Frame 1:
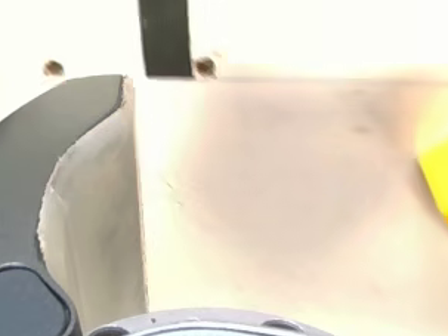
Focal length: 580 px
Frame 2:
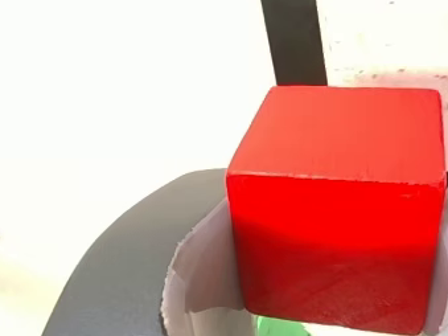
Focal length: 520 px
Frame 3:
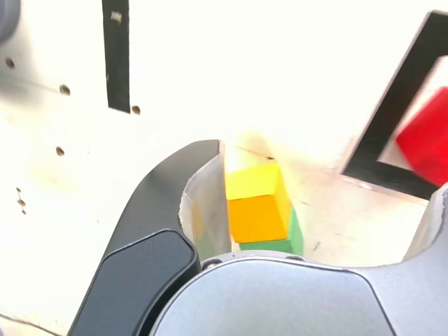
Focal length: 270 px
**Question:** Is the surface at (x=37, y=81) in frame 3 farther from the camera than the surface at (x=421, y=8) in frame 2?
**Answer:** Yep

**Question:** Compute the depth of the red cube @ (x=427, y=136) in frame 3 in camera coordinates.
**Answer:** Roughly 0.149 meters

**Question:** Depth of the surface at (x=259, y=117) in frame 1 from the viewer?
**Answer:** Roughly 0.247 meters

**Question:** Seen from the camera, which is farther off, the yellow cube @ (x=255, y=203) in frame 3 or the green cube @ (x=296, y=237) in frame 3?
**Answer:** The green cube

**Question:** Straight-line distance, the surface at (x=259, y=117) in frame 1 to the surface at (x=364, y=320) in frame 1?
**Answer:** Roughly 0.126 meters

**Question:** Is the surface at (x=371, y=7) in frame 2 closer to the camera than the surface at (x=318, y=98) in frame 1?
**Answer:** Yep

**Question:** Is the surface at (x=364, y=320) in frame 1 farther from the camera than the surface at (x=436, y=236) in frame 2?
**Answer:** Yep

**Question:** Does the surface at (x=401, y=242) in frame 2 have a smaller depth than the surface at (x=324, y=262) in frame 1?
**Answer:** Yep

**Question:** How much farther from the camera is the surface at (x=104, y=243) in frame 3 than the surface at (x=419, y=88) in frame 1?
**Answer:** 0.085 meters

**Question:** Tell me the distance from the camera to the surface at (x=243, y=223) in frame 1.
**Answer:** Roughly 0.278 meters

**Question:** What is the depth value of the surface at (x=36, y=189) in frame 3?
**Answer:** Roughly 0.303 meters

